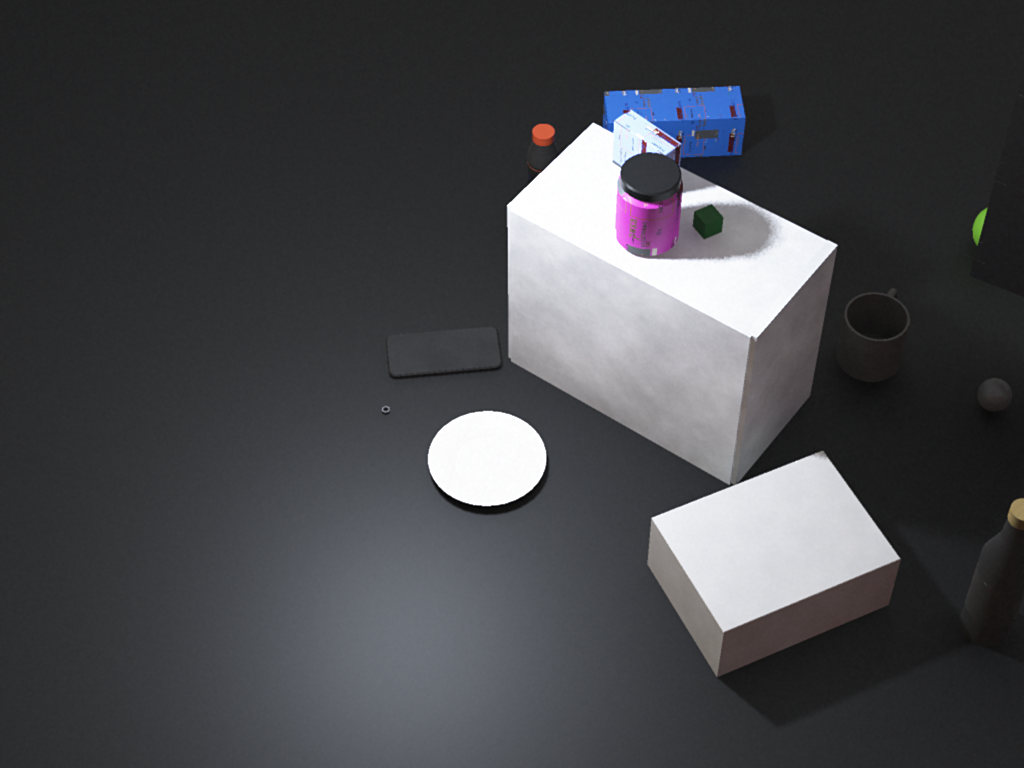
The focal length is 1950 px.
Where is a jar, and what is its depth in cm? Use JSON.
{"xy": [648, 204], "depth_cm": 221.1}
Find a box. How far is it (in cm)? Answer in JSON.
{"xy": [771, 562], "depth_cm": 222.8}
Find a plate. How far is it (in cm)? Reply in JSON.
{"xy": [487, 458], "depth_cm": 244.0}
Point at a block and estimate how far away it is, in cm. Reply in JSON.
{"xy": [708, 221], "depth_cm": 228.0}
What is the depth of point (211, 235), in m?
2.69
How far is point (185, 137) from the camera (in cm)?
281.4
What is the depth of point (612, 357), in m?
2.40
